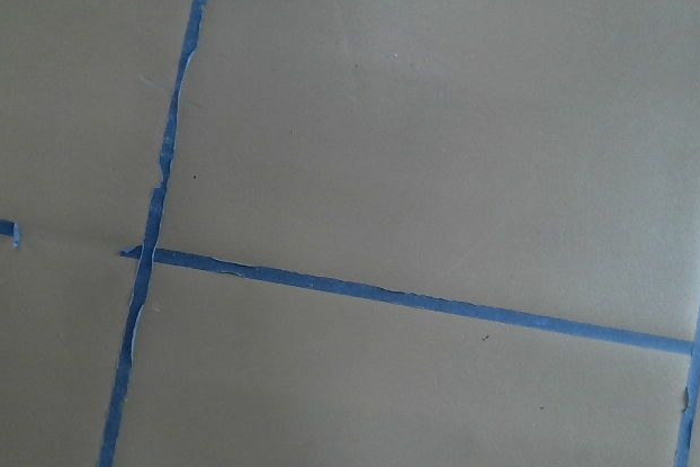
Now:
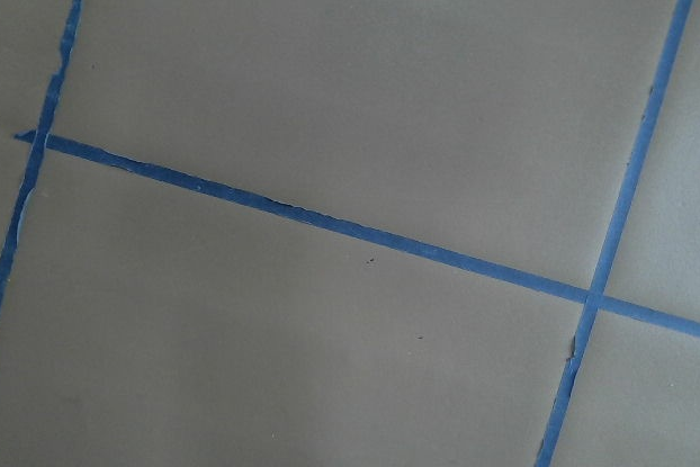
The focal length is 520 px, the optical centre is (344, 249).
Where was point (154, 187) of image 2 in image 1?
[267, 289]
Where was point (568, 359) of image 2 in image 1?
[683, 411]
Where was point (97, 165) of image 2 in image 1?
[207, 274]
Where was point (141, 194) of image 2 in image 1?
[254, 297]
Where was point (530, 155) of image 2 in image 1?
[624, 219]
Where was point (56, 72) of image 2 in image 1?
[158, 186]
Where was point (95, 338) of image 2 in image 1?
[219, 449]
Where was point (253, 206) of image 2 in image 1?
[366, 297]
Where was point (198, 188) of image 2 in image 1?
[310, 285]
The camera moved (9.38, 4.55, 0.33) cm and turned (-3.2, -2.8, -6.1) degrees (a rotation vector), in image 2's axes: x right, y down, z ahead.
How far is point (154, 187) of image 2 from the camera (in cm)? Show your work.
Match in image 1: (267, 289)
Lens distortion: small
Without the rotation = (267, 289) rotated by (3.2, 2.8, 6.1) degrees = (291, 253)
Disparity in x = 291 - 154 = 137 px
Pixels from centre = 291 - 344 = -53 px
Depth = (focal length * move right - pixels from centre * move ahead) / disparity = (520 * 9.38 - (-53) * 0.33) / 137 = (4877.6 - (-17.49)) / 137 = 4895.09 / 137 = 35.7 cm
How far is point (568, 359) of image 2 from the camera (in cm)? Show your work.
Match in image 1: (683, 411)
Lens distortion: small
Without the rotation = (683, 411) rotated by (3.2, 2.8, 6.1) degrees = (696, 421)
Disparity in x = 696 - 568 = 128 px
Pixels from centre = 696 - 344 = 352 px
Depth = (focal length * move right - pixels from centre * move ahead) / disparity = (520 * 9.38 - 352 * 0.33) / 128 = (4877.6 - 116.16) / 128 = 4761.44 / 128 = 37.2 cm
